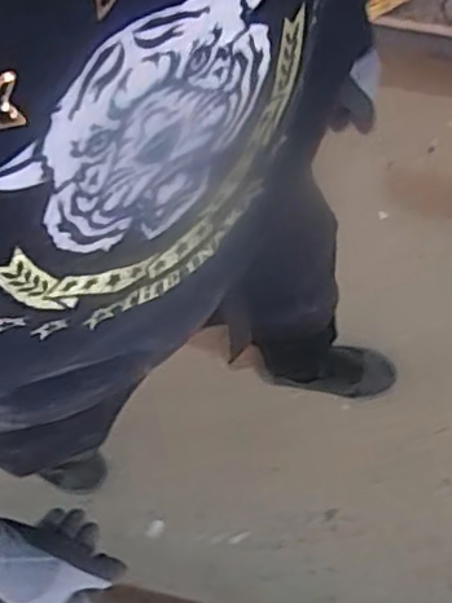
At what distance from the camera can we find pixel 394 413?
4.848 ft

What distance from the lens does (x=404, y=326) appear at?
5.033 feet

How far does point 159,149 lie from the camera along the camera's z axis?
0.318 metres

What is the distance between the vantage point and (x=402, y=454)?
144.7 centimetres

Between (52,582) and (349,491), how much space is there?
0.902m

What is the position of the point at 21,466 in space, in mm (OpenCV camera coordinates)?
(-185, 152, 705)

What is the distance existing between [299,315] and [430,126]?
0.839 metres

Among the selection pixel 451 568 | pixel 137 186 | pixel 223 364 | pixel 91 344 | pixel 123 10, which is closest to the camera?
pixel 123 10

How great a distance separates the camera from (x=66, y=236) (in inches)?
11.96

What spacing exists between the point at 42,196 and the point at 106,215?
43 millimetres

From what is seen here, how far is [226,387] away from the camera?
1.500 m

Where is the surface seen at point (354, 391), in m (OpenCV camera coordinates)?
(0.240, 0.170, 1.423)

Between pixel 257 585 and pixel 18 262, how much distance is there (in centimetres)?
119.8

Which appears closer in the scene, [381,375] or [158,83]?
[158,83]

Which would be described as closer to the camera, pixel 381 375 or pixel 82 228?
pixel 82 228

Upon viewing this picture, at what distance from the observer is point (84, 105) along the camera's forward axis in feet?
0.887

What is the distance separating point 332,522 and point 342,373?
0.272 meters

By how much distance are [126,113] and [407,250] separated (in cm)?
135.5

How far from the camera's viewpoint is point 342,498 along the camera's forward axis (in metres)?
1.400

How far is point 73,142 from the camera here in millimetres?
276

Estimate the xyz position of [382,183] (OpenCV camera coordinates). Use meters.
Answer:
(0.324, -0.239, 1.596)

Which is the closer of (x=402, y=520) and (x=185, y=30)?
(x=185, y=30)

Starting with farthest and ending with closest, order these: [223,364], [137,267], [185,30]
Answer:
[223,364] → [137,267] → [185,30]
